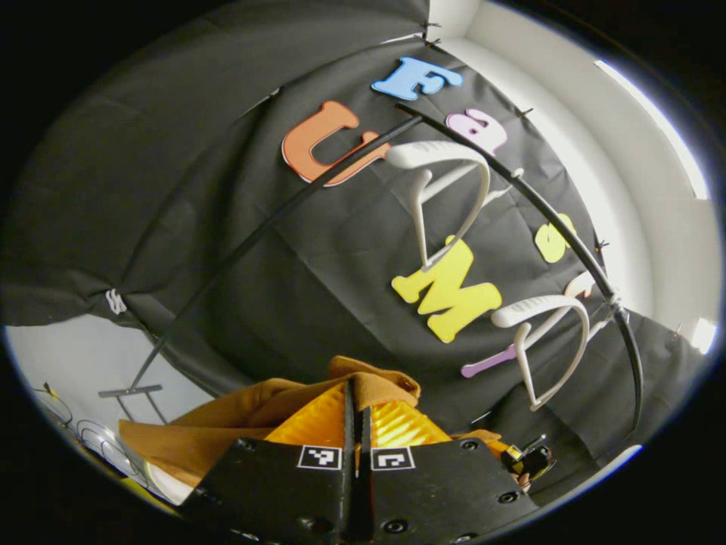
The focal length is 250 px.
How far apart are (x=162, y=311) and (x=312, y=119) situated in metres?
1.034

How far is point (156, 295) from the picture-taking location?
0.748 meters

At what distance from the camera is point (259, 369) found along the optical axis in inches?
33.77

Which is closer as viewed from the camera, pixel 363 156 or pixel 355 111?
pixel 363 156

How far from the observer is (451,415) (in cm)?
83.2

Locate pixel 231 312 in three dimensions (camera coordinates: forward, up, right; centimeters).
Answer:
(73.2, -15.3, -45.2)

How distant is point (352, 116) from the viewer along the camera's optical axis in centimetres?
58.8

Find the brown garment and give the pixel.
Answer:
(218, 423)

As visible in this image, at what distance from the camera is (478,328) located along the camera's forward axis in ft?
2.337

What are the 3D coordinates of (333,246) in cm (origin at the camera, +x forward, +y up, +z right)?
(64.5, 8.0, -7.8)

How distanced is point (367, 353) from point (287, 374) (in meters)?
0.349

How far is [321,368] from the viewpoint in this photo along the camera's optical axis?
2.574ft

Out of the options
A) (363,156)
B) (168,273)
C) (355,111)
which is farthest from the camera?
(168,273)

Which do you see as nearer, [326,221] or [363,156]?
[363,156]

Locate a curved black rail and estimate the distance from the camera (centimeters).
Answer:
[562, 226], 20.3 centimeters

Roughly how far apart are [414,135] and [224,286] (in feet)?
2.633

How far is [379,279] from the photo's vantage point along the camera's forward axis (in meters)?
0.668

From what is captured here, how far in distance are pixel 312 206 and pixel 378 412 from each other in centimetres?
61.0

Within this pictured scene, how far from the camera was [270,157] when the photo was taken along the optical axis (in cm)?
58.4
